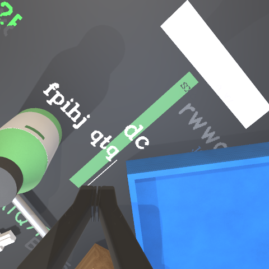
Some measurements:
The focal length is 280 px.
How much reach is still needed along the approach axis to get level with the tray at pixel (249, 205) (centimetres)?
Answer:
11.3 centimetres
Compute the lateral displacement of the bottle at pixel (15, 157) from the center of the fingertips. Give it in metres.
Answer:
Left 0.056 metres
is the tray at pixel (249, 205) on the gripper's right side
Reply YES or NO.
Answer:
YES
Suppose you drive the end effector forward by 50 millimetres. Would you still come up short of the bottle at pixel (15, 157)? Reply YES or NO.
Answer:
NO
